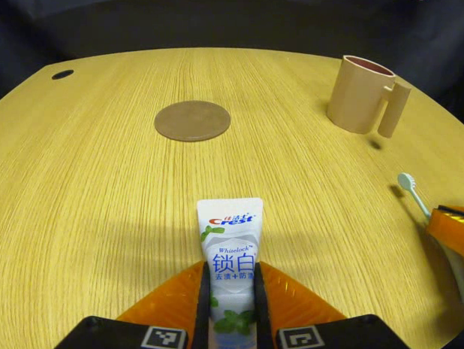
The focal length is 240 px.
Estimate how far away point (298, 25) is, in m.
0.51
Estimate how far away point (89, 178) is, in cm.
20.0
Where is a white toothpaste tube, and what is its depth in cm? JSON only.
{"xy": [231, 216], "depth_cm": 12.9}
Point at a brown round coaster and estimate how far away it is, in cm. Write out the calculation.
Pixel: (191, 120)
Edge pixels: (155, 121), (230, 121)
Apparent span = 230 − 155 = 75 px
Actual span ≈ 9.3 cm
Depth = focal length × actual span / apparent span = 240 × 9.3 / 75 = 29.8 cm
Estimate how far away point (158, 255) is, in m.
0.16
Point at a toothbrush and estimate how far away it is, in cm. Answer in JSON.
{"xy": [405, 178], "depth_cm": 21.4}
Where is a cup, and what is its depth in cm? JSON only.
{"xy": [368, 88], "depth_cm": 24.3}
